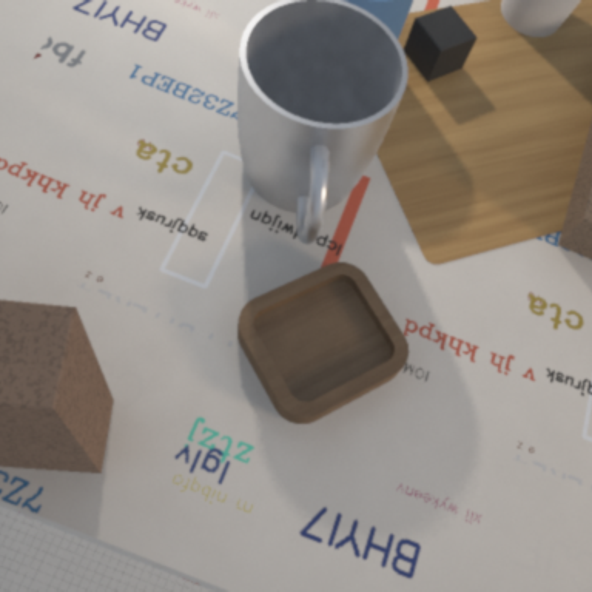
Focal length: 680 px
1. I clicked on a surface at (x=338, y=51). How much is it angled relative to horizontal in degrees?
88°
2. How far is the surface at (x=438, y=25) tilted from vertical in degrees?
90°
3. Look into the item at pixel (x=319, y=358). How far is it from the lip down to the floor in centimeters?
0.8 centimetres
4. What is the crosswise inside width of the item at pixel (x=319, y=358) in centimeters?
5.9 centimetres
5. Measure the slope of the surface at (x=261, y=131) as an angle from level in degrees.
89°
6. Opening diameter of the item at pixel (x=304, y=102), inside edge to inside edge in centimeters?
8.5 centimetres
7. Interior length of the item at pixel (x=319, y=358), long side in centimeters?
6.7 centimetres
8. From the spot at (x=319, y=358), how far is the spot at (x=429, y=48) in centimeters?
24.1 centimetres
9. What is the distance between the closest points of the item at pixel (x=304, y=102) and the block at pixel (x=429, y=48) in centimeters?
8.0 centimetres
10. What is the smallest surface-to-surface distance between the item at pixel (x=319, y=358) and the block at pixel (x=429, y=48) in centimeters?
17.3 centimetres
